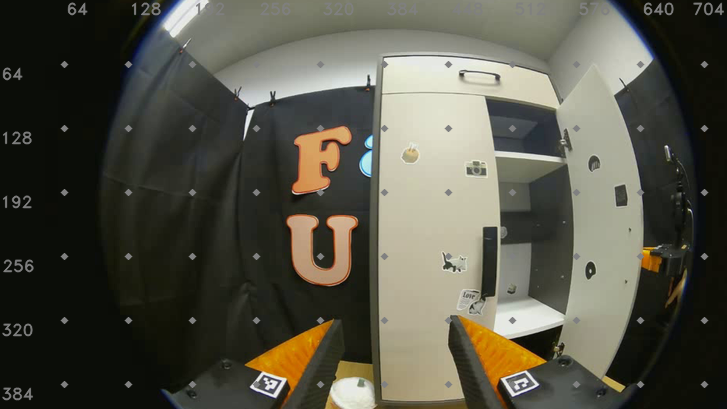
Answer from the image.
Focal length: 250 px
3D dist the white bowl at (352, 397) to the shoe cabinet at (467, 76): 961 millimetres
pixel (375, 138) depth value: 519 millimetres
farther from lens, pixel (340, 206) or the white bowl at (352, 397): Pixel (340, 206)
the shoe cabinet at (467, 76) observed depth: 505 millimetres
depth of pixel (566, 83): 1410 millimetres
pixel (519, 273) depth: 653 millimetres
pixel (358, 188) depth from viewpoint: 1028 millimetres
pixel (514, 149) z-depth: 694 millimetres
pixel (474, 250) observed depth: 452 millimetres
